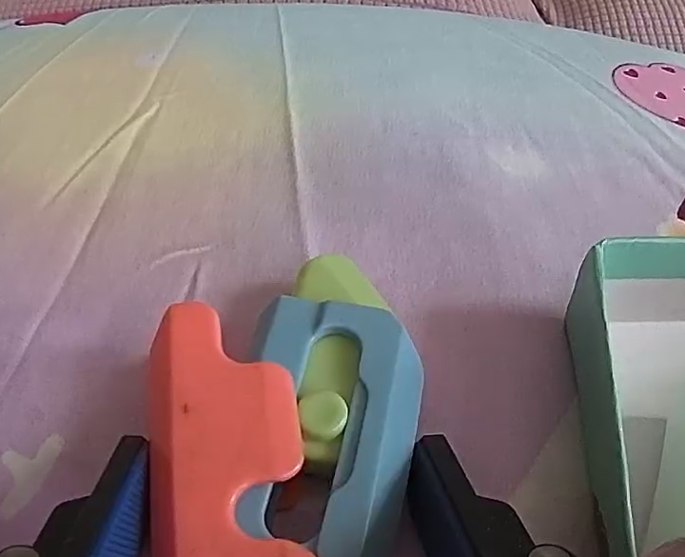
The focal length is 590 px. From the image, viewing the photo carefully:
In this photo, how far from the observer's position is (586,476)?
0.122 meters

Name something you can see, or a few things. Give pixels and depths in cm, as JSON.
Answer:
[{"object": "teal box", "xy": [599, 376], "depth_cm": 11.6}, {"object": "coral-and-blue block toy", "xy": [285, 471], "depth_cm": 10.4}]

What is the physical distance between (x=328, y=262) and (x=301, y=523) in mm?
63

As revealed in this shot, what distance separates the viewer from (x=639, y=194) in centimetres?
18.1

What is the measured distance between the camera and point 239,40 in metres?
0.246

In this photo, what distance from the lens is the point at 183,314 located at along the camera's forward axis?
0.406 feet

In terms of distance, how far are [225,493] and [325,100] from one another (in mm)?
155

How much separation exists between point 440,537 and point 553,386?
2.30 inches

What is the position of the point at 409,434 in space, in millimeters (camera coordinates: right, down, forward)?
(14, 31, 115)

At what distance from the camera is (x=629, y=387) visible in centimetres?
13.3

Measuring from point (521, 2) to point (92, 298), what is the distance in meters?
0.347

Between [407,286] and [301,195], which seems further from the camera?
[301,195]

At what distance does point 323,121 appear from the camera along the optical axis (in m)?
0.204

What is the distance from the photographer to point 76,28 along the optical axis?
0.269 meters

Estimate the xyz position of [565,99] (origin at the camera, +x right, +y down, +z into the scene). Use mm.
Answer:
(92, -72, 218)

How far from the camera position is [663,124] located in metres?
0.209

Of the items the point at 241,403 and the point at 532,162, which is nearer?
the point at 241,403

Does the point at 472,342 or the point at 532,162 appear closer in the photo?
the point at 472,342
